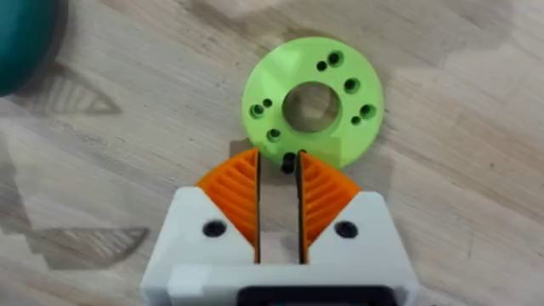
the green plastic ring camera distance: 192mm
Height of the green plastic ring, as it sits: 19mm
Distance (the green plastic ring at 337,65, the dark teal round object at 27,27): 190mm
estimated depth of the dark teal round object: 189mm
